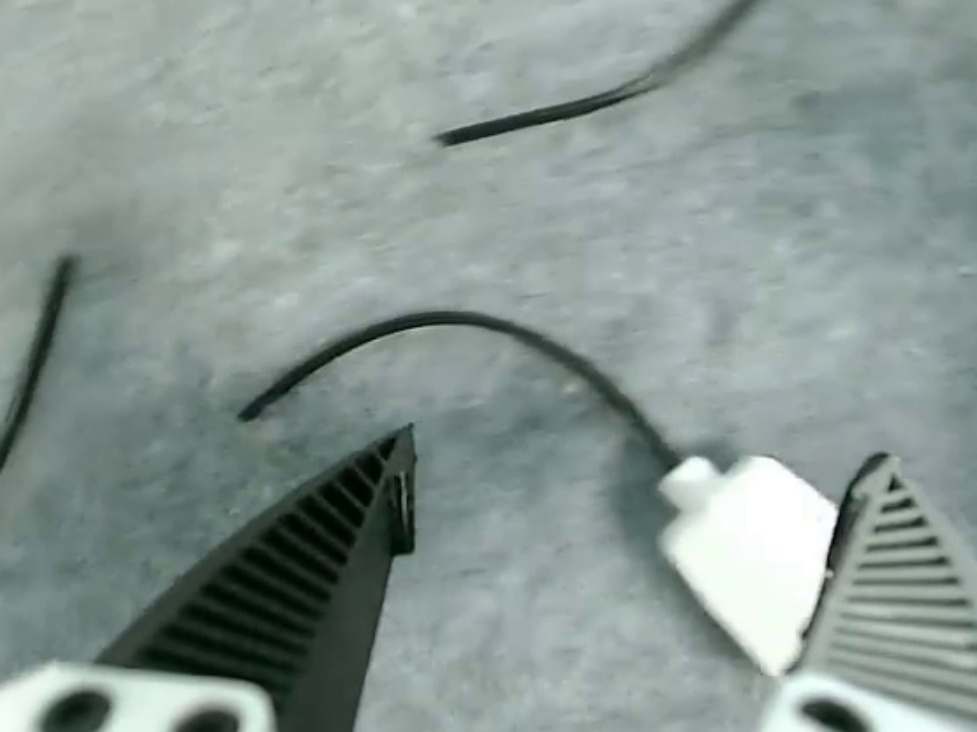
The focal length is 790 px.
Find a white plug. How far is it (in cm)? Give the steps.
Position in the image: (750, 556)
Edge pixels: (697, 598), (814, 489)
Span in pixels = √((814 − 697)² + (598 − 489)²) = 160 px
Physical span ≈ 3.3 cm
Depth = focal length × physical span ÷ span in pixels = 790 × 3.3 ÷ 160 = 16.3 cm
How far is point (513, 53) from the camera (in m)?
0.203
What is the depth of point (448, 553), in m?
0.184
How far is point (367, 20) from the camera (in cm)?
21.6
